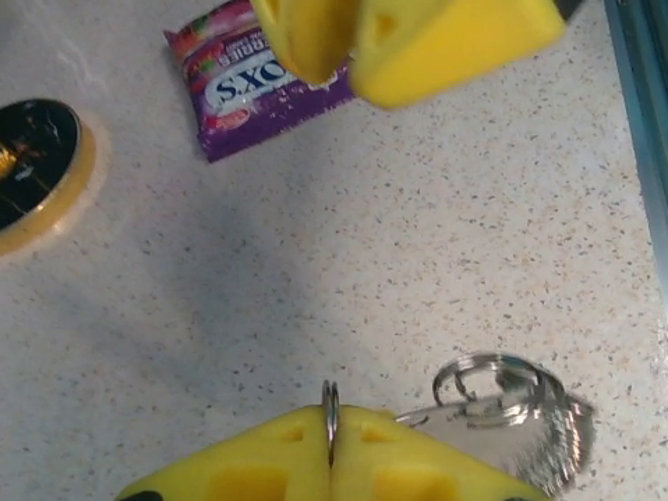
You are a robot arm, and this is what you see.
- pixel (554, 433) to pixel (661, 392) straight line (metres): 0.057
- Euclidean pixel (98, 233)–pixel (131, 380) (metres): 0.125
- nearer to lens (pixel (98, 233) / pixel (554, 433)): pixel (554, 433)
- pixel (322, 249) camera distance (metres): 0.350
- depth to pixel (155, 304) (metres): 0.358
- camera depth of pixel (300, 11) (metres): 0.112
- greater camera distance (pixel (661, 392), pixel (131, 380)): pixel (131, 380)
